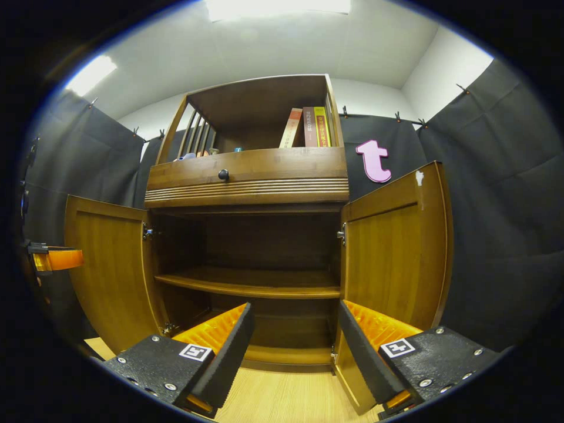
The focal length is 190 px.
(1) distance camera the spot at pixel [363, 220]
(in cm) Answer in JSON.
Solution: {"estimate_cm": 29.7}
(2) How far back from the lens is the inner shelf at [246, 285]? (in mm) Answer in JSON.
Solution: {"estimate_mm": 492}
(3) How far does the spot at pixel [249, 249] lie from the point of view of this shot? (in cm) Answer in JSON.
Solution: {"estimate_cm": 82.8}
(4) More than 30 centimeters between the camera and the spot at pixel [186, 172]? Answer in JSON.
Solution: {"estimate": true}
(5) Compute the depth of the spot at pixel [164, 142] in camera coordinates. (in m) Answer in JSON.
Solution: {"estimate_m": 0.537}
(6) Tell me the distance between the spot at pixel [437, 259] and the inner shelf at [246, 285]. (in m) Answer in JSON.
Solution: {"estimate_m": 0.485}
